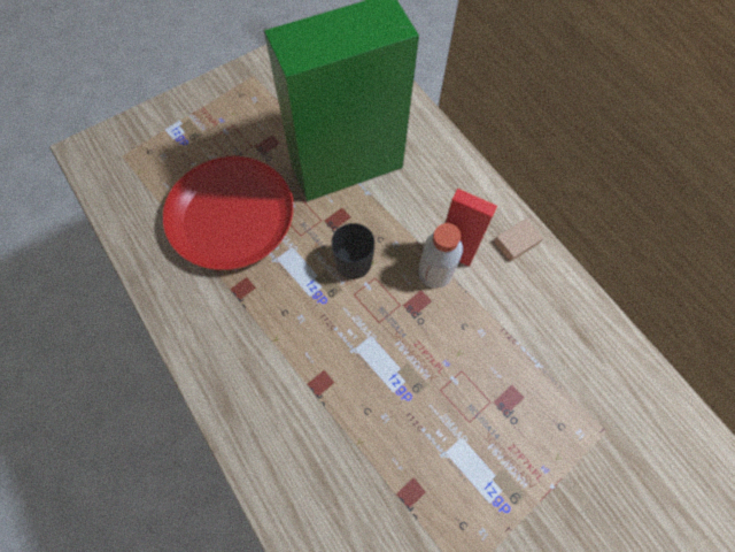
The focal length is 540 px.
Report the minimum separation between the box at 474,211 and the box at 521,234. 3.6 centimetres.
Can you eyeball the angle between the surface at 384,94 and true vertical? 0 deg.
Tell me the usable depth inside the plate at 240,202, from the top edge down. 2.0 centimetres.
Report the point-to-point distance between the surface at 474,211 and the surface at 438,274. 9.7 centimetres.
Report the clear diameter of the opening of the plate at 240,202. 16.7 centimetres.
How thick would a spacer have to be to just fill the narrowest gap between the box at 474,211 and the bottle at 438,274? 0.6 centimetres.
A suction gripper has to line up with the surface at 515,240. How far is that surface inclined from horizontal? 0 deg.
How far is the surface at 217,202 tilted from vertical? 90 deg.
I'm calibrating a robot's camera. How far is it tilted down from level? 67 deg.
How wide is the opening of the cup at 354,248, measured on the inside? 5.1 centimetres.
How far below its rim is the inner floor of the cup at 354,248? 5.0 centimetres.
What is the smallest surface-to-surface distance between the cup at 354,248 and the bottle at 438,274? 5.8 centimetres.
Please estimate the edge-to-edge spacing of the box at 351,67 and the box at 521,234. 16.5 centimetres.
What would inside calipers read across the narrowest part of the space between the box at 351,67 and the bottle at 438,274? 14.0 centimetres.
